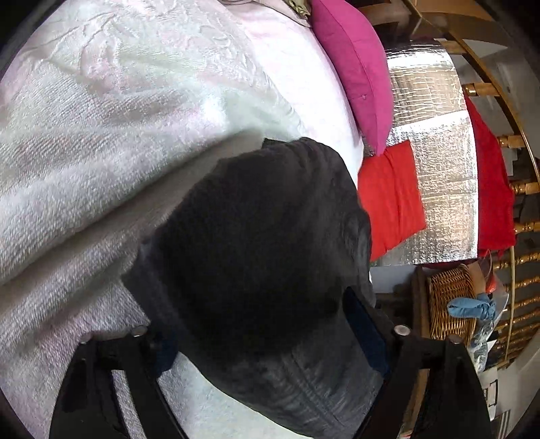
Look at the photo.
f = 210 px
<question>Which of the spot at (323, 365) and the spot at (116, 300) is at the greater distance from the camera?</question>
<answer>spot at (323, 365)</answer>
<question>What is the distance between the camera and the spot at (125, 123)? (Unit: meters) Digits only.</question>
<answer>0.077</answer>
<question>Tell me the distance from the viewpoint to the spot at (229, 119). (Unit: meters) Digits only.</question>
<answer>0.136</answer>
<question>Work out how far the spot at (233, 242) is from the camera's viewpoint. (Unit: meters) Digits only.</question>
<answer>0.099</answer>
<question>What's the z-distance of the spot at (433, 321) from the camera? (Unit: meters) Digits only.</question>
<answer>0.558</answer>
<question>Please tell me the depth of the spot at (166, 179) as seen from the camera. (Unit: meters) Digits only.</question>
<answer>0.102</answer>
<question>What's the distance between the spot at (166, 179) and the spot at (433, 321)? (Unit: meters) Digits only.</question>
<answer>0.913</answer>
